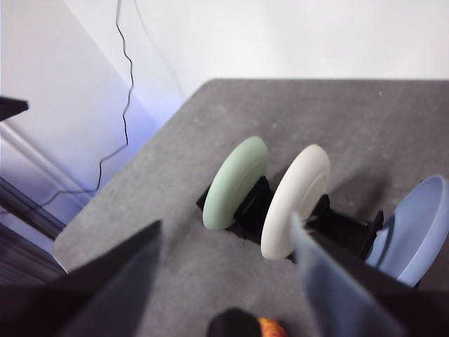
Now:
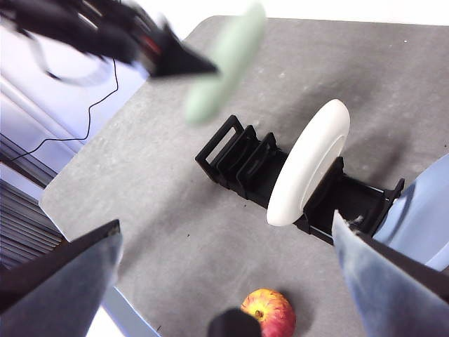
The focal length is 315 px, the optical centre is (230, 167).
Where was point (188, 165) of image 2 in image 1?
[190, 209]
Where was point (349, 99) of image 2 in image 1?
[334, 144]
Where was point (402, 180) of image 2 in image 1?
[380, 211]
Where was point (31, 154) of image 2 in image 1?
[43, 207]
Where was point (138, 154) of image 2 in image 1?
[145, 201]
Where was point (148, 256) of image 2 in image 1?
[153, 296]
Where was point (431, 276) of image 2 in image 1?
on the gripper
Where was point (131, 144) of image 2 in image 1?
[139, 192]
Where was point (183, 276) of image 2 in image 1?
[186, 313]
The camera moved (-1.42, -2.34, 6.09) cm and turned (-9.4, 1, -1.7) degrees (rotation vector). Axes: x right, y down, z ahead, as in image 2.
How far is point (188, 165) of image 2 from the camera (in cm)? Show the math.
Match in image 1: (190, 209)
Lens distortion: small
With the camera's turn undone = (190, 209) rotated by (9.4, -1, 1.7) degrees = (184, 156)
Shift in y = 156 − 165 = -9 px, too small to triangulate
Estimated depth ≈ 70.6 cm
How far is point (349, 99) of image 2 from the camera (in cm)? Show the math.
Match in image 1: (334, 144)
Lens distortion: small
With the camera's turn undone = (334, 144) rotated by (9.4, -1, 1.7) degrees = (332, 94)
Shift in x = 332 − 349 = -17 px
Pixels from centre = 332 − 230 = 102 px
Depth = (focal length × move right − pixels from centre × move ahead) / shift = (315 × (-1.42) − 102 × 6.09) / (-17) = (-447.3 − 621.18) / (-17) = -1068.48 / (-17) = 62.9 cm
